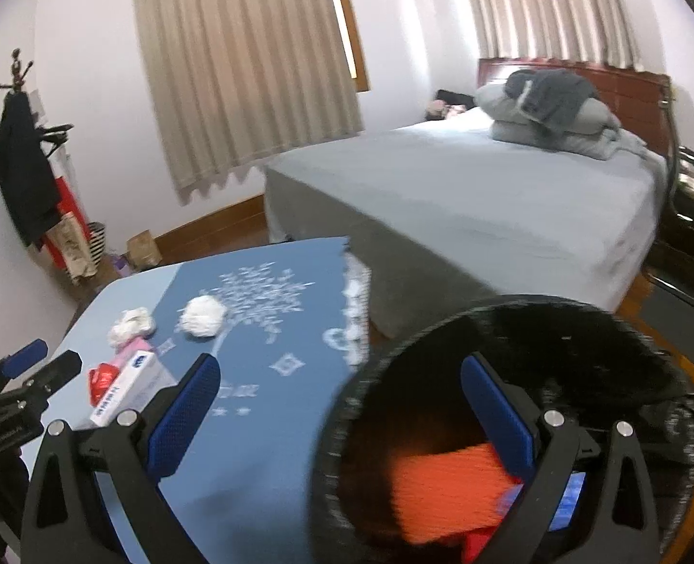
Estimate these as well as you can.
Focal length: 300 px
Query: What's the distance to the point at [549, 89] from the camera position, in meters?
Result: about 0.802 meters
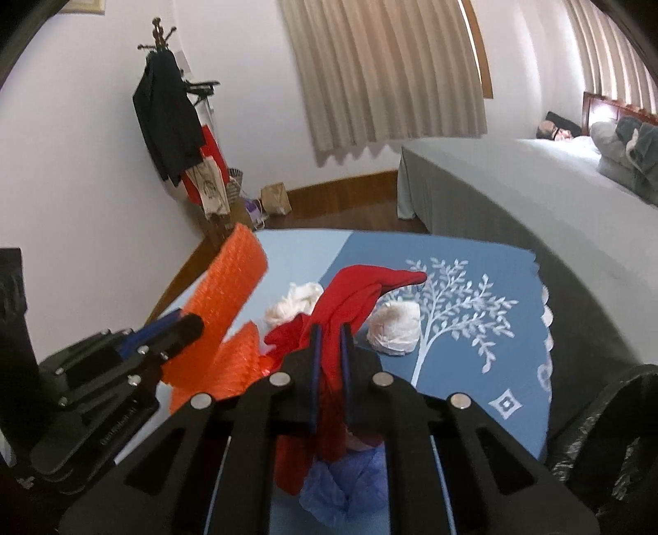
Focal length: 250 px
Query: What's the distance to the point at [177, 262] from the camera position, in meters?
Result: about 1.321 meters
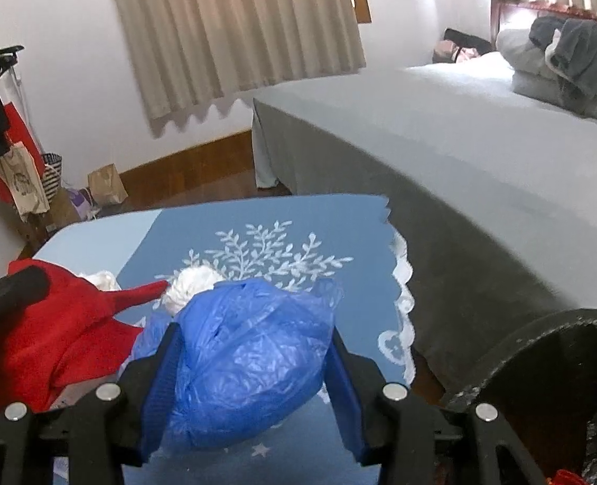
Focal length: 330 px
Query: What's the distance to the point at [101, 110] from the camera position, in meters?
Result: about 1.639 meters
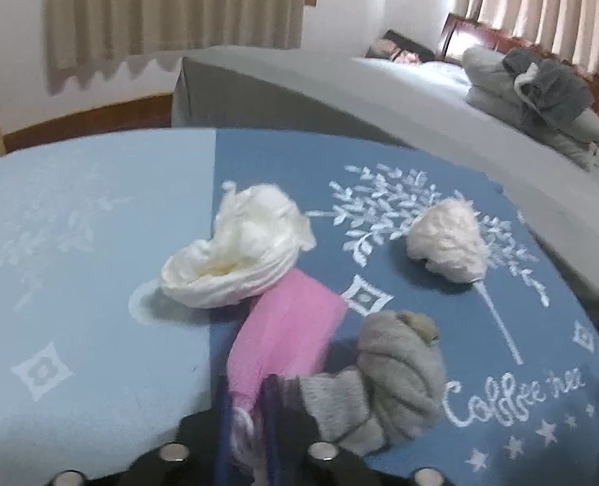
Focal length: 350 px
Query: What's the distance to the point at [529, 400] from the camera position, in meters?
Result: about 0.144 meters
